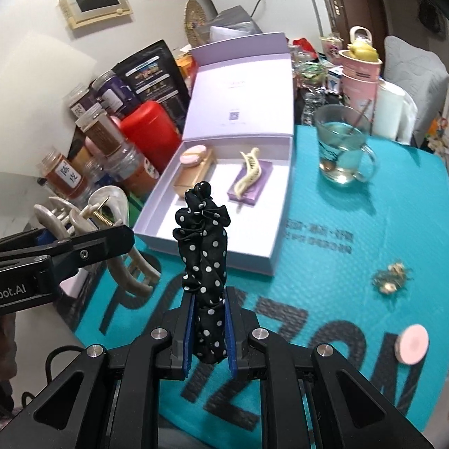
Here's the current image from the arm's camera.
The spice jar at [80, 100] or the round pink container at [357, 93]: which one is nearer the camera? Checking the spice jar at [80, 100] against the round pink container at [357, 93], the one with less depth is the round pink container.
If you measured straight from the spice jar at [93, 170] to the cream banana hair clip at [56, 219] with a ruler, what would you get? The real-world distance between the spice jar at [93, 170] and the cream banana hair clip at [56, 219] is approximately 32.8 cm.
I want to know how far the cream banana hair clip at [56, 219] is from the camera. The distance from the camera to the cream banana hair clip at [56, 219] is 13.3 cm.
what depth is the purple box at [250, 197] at From the lens, the purple box at [250, 197] is about 32.7 cm away.
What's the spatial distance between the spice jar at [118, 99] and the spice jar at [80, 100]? Between the spice jar at [118, 99] and the spice jar at [80, 100], the distance is 8.7 cm.
